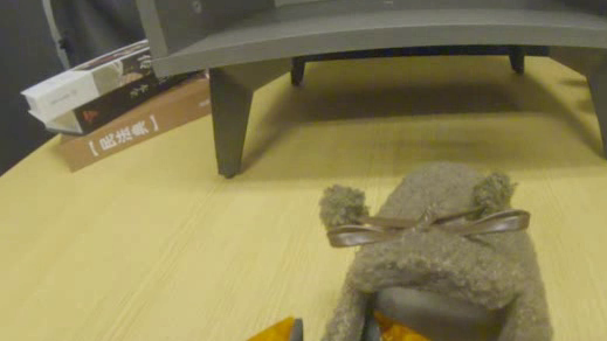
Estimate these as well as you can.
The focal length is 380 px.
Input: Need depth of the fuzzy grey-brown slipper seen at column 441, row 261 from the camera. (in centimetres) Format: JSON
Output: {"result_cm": 12.7}
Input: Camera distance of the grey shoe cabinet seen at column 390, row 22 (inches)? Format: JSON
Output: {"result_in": 9.3}
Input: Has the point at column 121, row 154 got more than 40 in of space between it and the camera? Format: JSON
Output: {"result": false}
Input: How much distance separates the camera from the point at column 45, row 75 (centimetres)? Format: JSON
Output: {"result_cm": 82.1}
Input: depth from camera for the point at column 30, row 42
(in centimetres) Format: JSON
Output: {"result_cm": 75.7}
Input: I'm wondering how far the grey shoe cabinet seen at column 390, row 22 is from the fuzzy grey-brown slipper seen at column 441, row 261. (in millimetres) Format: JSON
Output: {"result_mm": 188}
